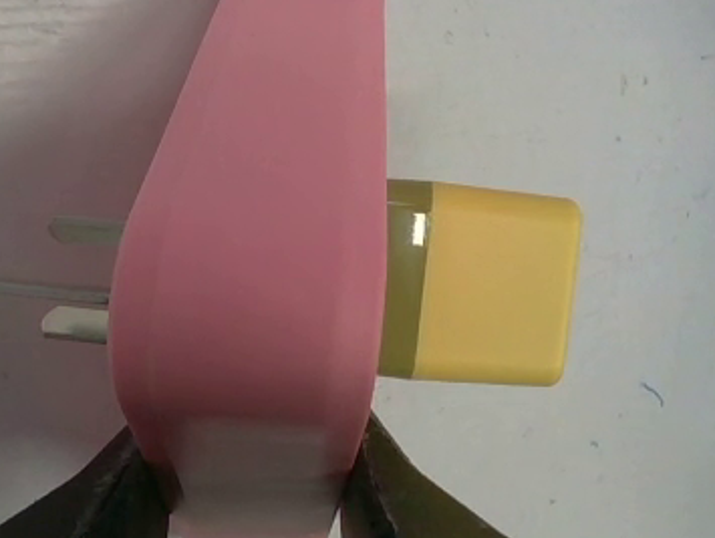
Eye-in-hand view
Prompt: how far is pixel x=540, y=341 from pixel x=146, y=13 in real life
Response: ~4.4 inches

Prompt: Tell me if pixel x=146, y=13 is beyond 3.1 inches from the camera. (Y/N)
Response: Y

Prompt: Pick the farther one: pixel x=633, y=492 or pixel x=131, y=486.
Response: pixel x=633, y=492

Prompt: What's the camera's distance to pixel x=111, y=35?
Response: ~6.7 inches

